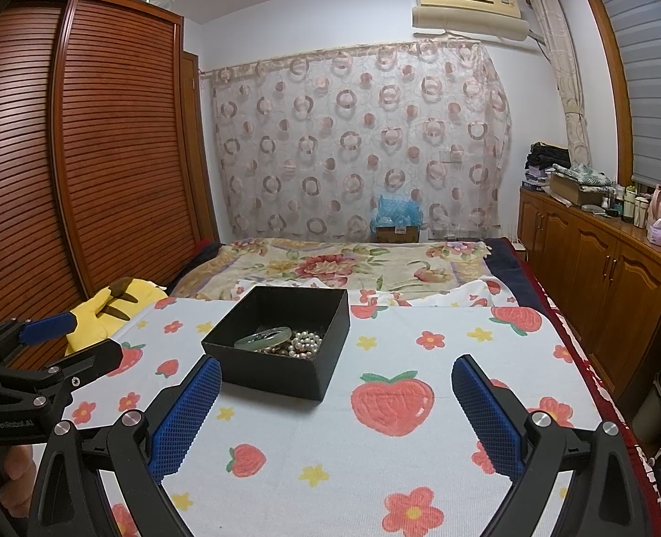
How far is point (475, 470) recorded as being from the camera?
0.526ft

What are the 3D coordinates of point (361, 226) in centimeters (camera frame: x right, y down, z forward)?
(23.8, -32.7, 219.3)

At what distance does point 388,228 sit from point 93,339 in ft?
5.917

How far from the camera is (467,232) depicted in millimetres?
1974

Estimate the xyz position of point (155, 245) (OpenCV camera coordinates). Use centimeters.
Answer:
(-75.5, -10.6, 106.1)

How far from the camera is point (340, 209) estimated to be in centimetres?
217.0

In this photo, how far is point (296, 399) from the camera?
26.1 centimetres

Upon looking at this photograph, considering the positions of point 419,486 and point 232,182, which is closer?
point 419,486

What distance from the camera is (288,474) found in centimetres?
18.3

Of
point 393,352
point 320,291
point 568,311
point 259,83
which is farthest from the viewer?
point 259,83

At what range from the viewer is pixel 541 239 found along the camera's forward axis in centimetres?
154.4

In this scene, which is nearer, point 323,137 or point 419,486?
point 419,486

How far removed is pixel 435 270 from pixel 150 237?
1212 mm

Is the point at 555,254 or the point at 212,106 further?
the point at 212,106

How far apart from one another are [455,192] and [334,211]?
36.78 inches

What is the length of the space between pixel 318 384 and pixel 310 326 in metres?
0.123

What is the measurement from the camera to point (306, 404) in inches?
9.99

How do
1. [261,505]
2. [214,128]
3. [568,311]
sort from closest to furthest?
[261,505] < [568,311] < [214,128]

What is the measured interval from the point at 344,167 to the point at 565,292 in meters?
1.726

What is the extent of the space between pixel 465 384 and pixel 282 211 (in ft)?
7.440

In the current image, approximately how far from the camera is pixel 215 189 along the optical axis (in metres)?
2.279

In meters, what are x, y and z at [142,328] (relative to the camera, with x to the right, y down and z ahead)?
(-0.324, 0.100, 0.405)

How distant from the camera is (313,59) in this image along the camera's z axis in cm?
172.8
